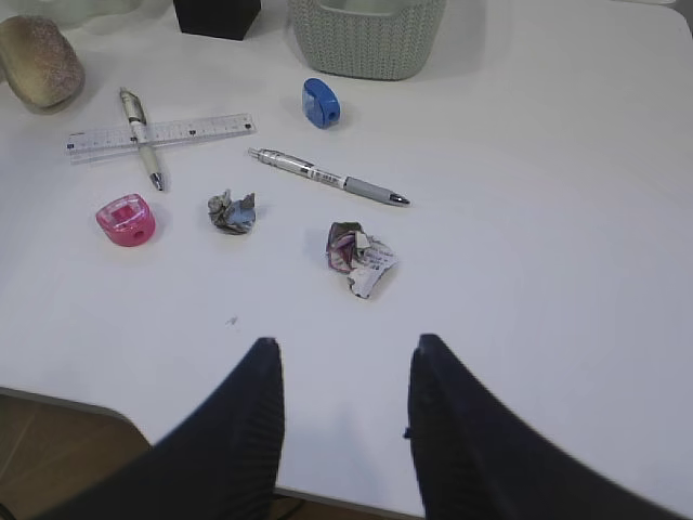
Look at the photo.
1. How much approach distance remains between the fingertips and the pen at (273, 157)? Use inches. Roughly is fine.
14 inches along the approach axis.
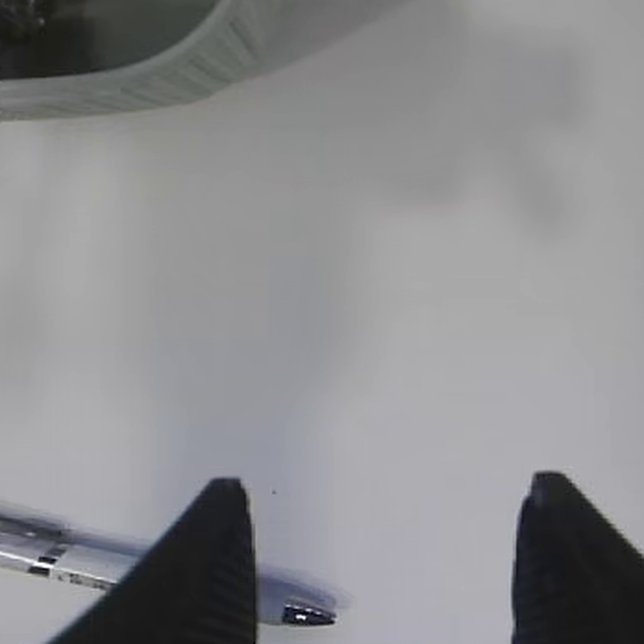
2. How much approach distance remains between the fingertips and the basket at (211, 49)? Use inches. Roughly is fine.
4 inches along the approach axis.
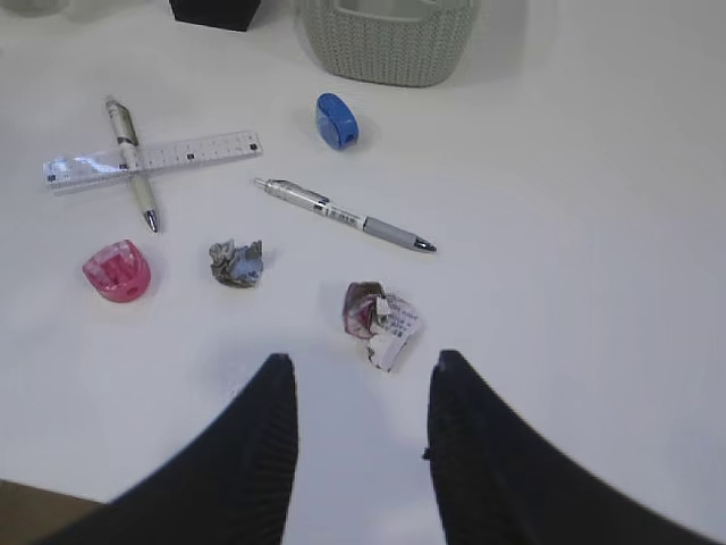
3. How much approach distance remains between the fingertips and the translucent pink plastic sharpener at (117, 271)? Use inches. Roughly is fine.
10 inches along the approach axis.
